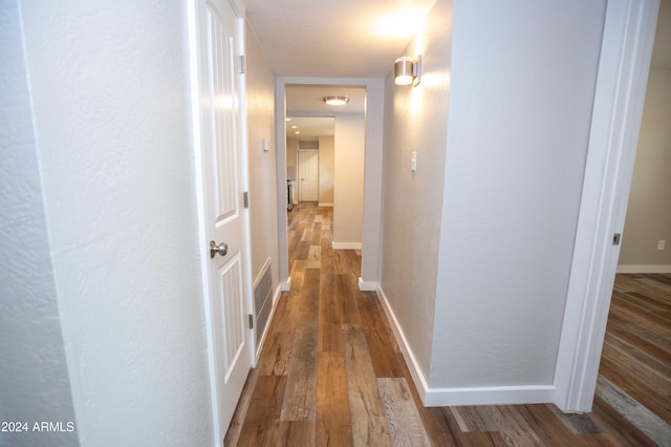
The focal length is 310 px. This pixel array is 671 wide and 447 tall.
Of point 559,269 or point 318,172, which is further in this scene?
point 318,172

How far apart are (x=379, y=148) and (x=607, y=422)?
2.61 meters

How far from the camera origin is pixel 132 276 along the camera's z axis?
755 millimetres

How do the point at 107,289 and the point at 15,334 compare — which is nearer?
the point at 15,334

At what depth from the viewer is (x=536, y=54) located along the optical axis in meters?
1.40

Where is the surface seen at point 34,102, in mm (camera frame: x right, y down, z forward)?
(-496, -199, 503)

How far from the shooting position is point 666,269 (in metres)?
3.89

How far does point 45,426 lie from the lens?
23.2 inches

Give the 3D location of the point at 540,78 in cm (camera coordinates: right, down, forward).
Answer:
(96, -68, 142)

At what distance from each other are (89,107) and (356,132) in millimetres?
4817

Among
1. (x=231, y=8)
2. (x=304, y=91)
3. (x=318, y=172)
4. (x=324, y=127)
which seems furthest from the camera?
(x=318, y=172)

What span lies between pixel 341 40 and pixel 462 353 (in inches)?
83.1

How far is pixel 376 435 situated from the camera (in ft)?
4.83

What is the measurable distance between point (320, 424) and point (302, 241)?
4.18m

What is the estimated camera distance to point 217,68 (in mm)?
1331

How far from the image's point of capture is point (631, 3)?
1320 mm

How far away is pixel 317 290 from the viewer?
11.0ft

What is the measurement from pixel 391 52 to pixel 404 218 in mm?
1278

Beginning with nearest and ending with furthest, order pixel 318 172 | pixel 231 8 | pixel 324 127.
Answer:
1. pixel 231 8
2. pixel 324 127
3. pixel 318 172

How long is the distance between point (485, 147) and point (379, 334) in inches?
64.8

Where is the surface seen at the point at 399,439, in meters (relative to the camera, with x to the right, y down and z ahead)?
(0.31, 1.03, 1.46)

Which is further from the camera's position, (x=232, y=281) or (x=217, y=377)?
(x=232, y=281)

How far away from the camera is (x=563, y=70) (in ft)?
4.69
